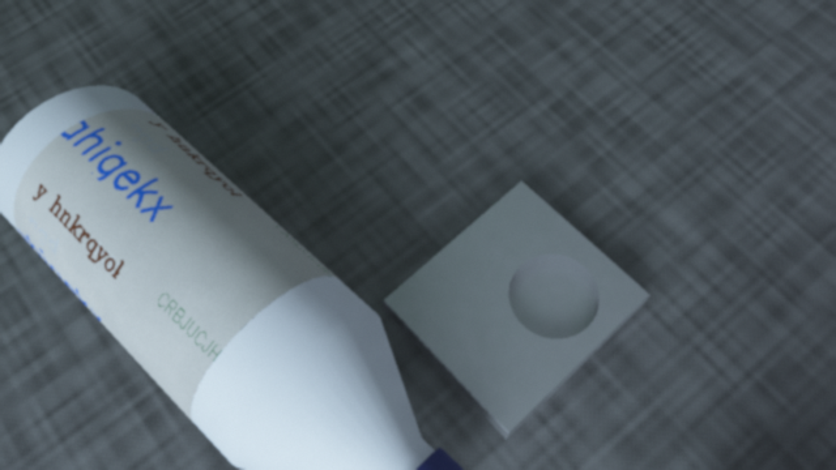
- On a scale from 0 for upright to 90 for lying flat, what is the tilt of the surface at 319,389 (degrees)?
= 62
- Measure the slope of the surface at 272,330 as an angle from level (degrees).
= 5
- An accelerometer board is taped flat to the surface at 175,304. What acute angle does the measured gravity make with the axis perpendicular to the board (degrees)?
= 18
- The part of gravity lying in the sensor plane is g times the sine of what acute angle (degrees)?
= 24
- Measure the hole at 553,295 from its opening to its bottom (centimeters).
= 0.7
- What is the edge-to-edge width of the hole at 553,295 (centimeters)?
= 3.3
